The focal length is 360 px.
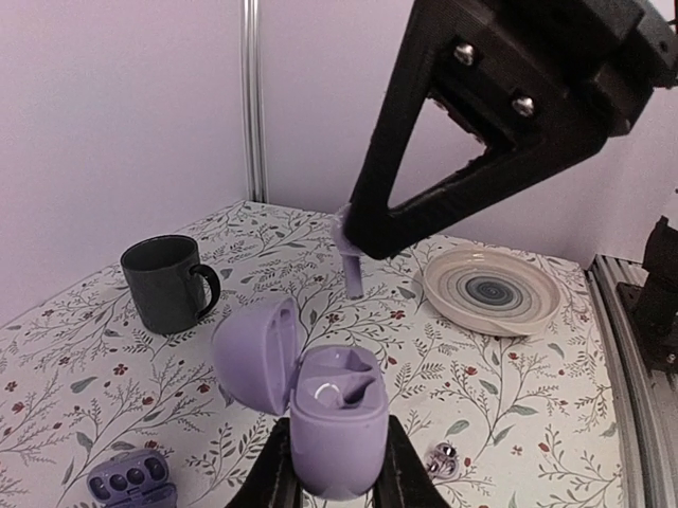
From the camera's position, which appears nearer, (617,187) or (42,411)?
(42,411)

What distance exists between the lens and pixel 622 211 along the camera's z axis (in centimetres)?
50.7

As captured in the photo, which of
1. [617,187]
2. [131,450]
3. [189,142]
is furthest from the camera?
[189,142]

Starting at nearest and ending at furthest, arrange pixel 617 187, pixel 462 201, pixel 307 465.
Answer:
pixel 307 465 → pixel 462 201 → pixel 617 187

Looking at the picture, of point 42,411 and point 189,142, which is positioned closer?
point 42,411

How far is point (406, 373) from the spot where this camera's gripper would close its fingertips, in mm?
251

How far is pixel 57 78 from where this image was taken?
14.19 inches

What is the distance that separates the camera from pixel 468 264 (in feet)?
1.647

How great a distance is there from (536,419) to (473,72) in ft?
0.984

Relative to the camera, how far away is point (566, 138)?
8.0 cm

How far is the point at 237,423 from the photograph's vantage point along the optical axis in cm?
27.1

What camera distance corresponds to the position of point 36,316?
1.234 ft

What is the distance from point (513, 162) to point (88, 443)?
0.351 m

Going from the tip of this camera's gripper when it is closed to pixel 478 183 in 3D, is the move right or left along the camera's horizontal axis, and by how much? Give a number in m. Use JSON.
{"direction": "right", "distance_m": 0.039}

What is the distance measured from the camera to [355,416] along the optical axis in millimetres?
61

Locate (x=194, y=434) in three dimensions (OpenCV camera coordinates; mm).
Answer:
(-117, 153, 256)

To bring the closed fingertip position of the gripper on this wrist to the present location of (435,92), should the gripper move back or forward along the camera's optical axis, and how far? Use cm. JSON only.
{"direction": "forward", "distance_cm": 1.9}

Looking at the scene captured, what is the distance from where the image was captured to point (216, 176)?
71.3 cm

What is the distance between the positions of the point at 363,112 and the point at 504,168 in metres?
0.604

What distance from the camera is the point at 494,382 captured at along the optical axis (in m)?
0.308

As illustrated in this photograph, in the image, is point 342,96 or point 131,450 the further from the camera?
point 342,96

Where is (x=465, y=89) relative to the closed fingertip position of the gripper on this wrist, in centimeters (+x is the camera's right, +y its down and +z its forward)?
(3.8, -9.9, 0.1)

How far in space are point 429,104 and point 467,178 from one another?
55.6 cm

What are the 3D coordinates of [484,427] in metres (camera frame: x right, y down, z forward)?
(0.125, 0.150, 0.262)

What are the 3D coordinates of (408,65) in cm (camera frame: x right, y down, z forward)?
(1.9, -4.9, 8.6)

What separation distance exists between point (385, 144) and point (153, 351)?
0.352m

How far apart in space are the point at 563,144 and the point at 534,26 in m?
0.032
